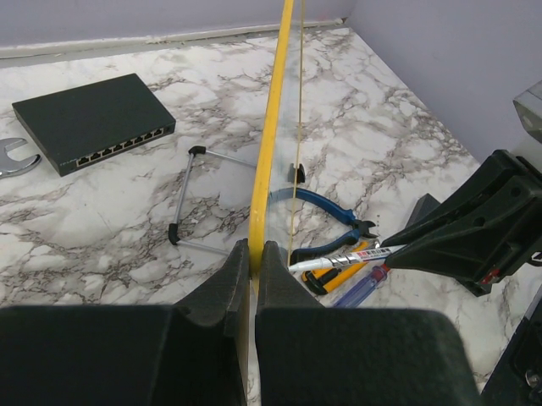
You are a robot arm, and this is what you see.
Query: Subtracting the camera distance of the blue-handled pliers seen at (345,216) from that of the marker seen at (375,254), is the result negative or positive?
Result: negative
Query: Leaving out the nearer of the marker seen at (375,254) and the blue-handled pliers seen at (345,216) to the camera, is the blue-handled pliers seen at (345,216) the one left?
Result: yes
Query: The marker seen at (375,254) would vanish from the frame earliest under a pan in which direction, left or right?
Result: left
